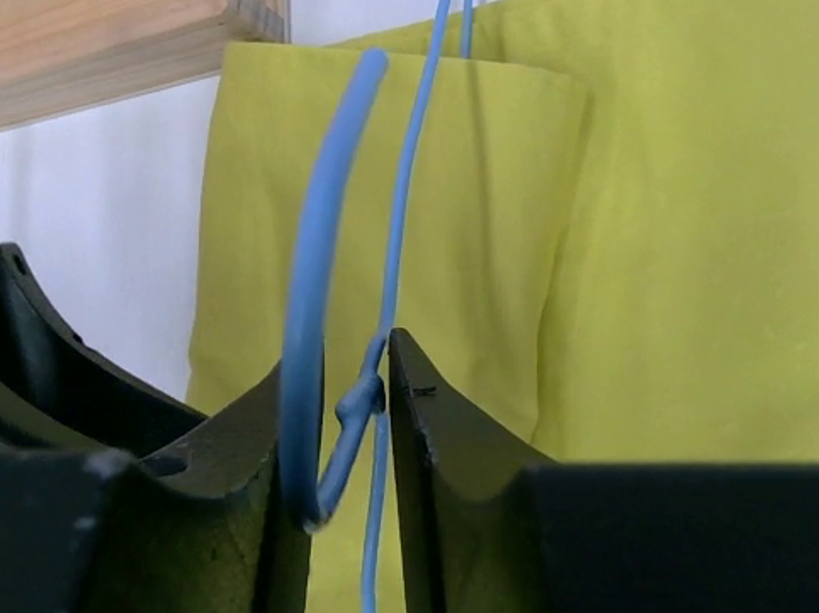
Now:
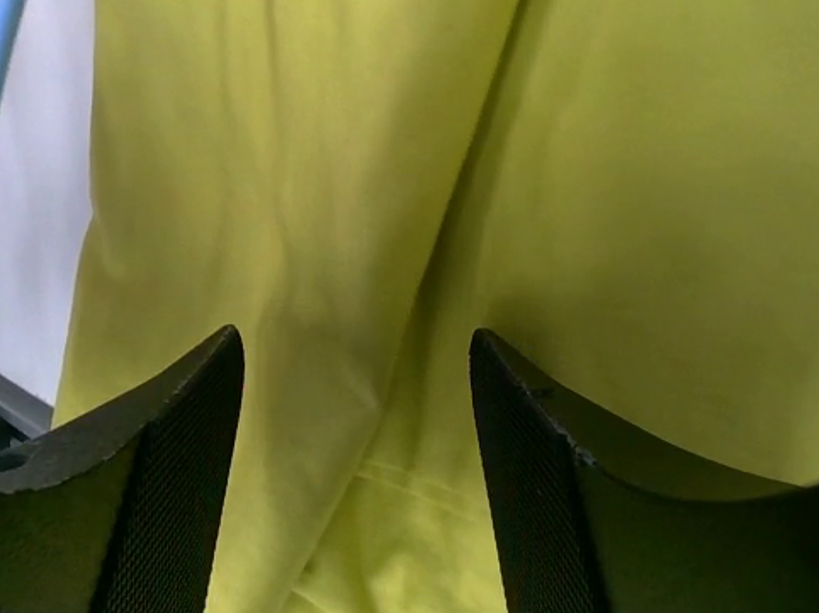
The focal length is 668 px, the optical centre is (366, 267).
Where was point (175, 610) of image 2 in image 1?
on the gripper
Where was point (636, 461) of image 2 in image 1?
on the gripper
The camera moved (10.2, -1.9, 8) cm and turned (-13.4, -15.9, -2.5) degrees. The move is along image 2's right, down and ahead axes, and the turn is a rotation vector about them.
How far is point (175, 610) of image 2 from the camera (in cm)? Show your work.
In image 1: it moves with the camera, so can't triangulate
Depth ≈ 9.9 cm
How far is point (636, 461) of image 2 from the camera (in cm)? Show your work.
In image 1: it moves with the camera, so can't triangulate
Depth ≈ 7.8 cm
